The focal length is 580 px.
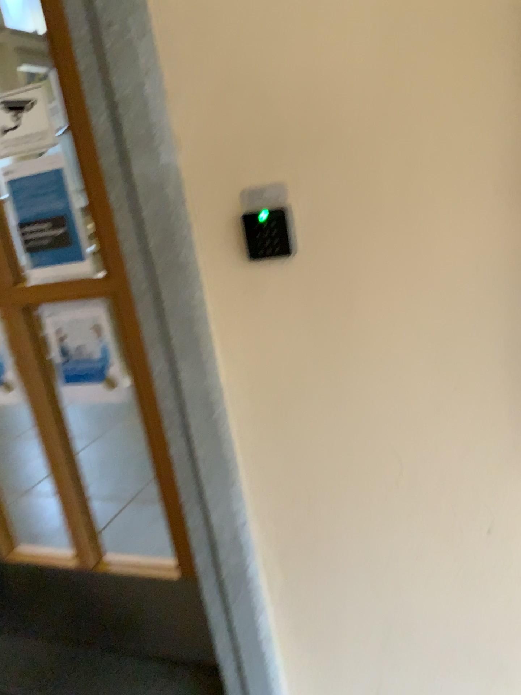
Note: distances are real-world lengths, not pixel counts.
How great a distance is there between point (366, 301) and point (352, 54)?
392mm

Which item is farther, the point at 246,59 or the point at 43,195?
the point at 43,195

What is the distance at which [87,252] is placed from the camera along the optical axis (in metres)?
1.47

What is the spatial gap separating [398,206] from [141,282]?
489 mm

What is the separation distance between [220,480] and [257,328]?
0.33 metres

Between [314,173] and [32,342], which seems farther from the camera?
[32,342]

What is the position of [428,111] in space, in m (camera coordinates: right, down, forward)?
(0.26, -0.35, 0.88)

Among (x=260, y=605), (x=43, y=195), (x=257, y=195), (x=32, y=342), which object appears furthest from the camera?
(x=32, y=342)

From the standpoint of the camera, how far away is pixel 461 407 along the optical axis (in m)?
1.00

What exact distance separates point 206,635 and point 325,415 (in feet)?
3.35

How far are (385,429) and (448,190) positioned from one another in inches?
16.9

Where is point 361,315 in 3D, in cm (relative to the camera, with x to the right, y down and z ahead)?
(18, -4, 102)

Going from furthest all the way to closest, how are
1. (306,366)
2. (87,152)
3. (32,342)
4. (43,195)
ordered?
(32,342), (43,195), (87,152), (306,366)

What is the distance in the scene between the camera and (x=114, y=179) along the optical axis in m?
1.05

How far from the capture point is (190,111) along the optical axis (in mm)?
1009

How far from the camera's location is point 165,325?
43.5 inches

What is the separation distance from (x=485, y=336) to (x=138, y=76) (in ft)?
2.38

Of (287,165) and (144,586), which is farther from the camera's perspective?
(144,586)

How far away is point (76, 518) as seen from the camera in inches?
68.5

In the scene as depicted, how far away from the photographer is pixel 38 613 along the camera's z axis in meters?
1.95

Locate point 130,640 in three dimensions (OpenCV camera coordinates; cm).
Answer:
(-41, 96, 186)

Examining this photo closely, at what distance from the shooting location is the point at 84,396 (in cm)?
163

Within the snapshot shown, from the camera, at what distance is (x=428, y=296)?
96 cm
